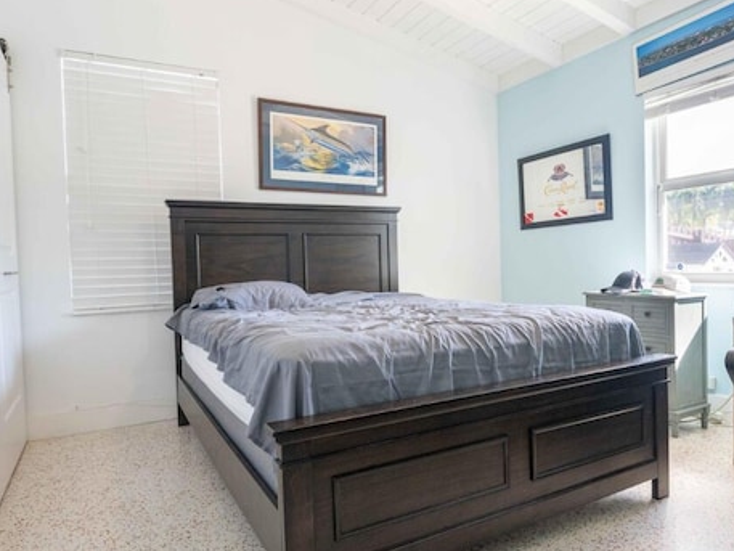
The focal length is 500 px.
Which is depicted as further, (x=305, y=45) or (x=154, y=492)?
(x=305, y=45)

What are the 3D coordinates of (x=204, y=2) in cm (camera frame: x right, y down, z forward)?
(-110, -186, 343)

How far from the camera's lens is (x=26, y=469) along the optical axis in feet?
8.48

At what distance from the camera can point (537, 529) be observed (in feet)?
6.04

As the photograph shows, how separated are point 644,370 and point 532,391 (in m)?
0.61

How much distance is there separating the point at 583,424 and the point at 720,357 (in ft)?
6.01

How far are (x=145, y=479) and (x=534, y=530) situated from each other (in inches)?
70.3

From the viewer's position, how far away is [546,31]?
373 centimetres

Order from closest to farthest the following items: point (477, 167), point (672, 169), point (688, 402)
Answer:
point (688, 402)
point (672, 169)
point (477, 167)

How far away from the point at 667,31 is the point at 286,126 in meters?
2.61

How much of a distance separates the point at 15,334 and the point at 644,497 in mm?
3225

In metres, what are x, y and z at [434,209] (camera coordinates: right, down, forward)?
(0.59, -0.57, 4.28)

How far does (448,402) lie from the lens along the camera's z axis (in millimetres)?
1521

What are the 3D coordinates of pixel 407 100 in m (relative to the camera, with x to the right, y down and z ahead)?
(0.34, -1.47, 4.16)

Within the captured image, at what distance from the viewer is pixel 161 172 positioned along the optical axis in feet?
10.9

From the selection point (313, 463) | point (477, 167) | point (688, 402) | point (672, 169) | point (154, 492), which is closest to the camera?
point (313, 463)

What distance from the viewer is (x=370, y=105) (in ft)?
13.1

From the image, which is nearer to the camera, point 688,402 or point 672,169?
point 688,402

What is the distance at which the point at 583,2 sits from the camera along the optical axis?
124 inches

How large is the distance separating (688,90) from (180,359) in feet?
12.0

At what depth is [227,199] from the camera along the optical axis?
11.6 ft

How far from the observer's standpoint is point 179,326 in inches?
114

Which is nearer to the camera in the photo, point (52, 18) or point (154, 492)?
point (154, 492)
